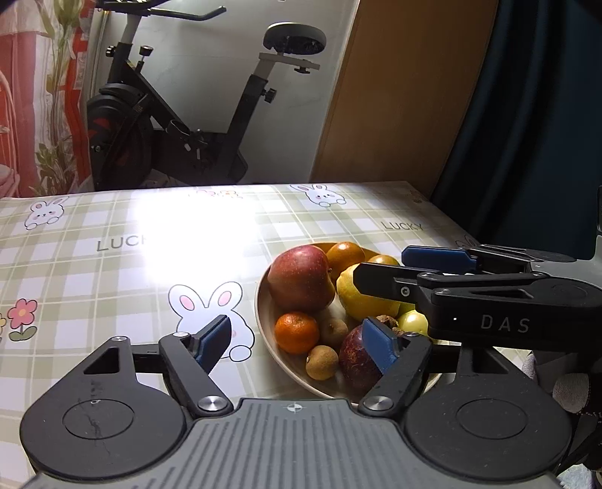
point-to-point distance the red apple @ [301, 278]–the spot at pixel [110, 157] = 45.0 in
the red apple @ [301, 278] distance from viewpoint = 9.2 in
camera-to-wooden panel @ [406, 94] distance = 20.6 in
3D distance between the green plaid cloth @ [113, 282] and the exercise bike @ [169, 124] = 26.3 in
the green plaid cloth @ [113, 282] depth value = 9.6 in
3D distance between the dark red passion fruit @ [358, 361] and the wooden panel @ [406, 94] = 23.1 in
the exercise bike @ [169, 124] depth from viewpoint = 28.6 in
